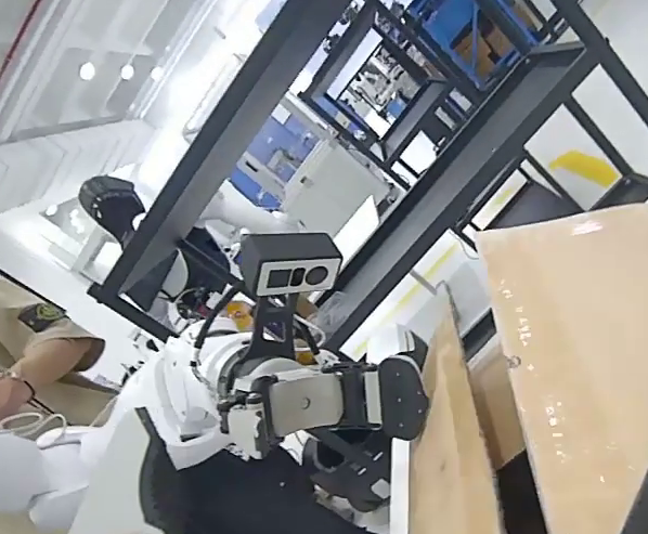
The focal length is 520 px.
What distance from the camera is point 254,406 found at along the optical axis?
1.068ft

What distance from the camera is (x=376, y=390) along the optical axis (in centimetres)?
36.4

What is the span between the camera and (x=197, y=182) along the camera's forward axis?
3.002 feet

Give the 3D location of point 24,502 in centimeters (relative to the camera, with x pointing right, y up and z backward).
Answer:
(-33.4, -26.6, -62.9)

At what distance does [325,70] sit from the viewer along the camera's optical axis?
170.2 cm

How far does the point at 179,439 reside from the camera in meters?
0.529

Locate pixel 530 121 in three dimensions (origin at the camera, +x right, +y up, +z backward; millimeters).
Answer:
(297, 210, -758)

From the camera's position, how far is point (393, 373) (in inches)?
14.02

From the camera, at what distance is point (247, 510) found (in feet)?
3.176

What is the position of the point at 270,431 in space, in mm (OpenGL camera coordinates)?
(-37, -113, -359)

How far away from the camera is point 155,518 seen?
8.8 cm

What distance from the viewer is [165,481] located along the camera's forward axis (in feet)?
0.332
